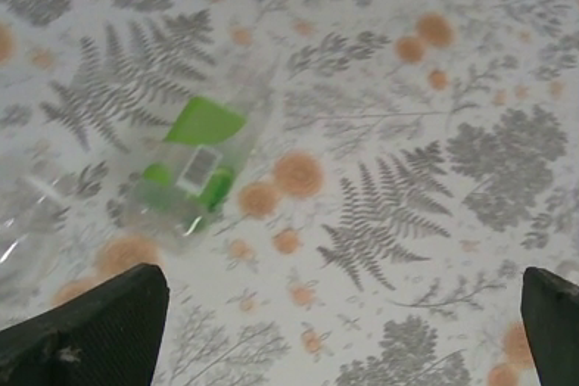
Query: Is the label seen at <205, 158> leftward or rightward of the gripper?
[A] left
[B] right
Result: [A]
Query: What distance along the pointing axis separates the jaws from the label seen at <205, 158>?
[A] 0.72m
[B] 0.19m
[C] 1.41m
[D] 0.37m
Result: [B]
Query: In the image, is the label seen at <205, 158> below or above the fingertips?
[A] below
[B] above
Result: [B]
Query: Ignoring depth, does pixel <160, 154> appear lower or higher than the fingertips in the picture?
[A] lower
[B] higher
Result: [B]
